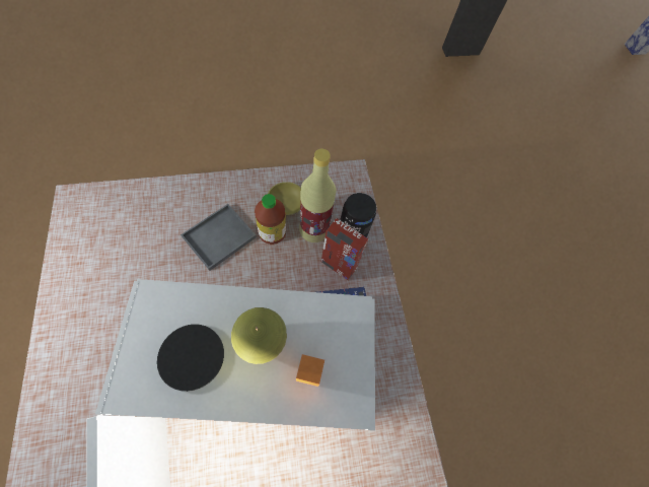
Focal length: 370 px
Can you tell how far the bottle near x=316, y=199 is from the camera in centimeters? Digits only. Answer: 77.7
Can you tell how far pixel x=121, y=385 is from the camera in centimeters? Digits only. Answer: 51.2
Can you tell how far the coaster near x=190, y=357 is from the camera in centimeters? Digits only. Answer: 53.0
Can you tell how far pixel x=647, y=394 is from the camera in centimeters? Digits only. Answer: 147.4
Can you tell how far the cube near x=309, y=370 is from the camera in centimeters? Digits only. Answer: 50.7
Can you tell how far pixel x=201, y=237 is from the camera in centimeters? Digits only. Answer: 93.2
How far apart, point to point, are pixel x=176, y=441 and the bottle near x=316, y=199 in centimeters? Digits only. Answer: 56.2
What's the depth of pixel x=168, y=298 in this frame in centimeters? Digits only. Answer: 56.8
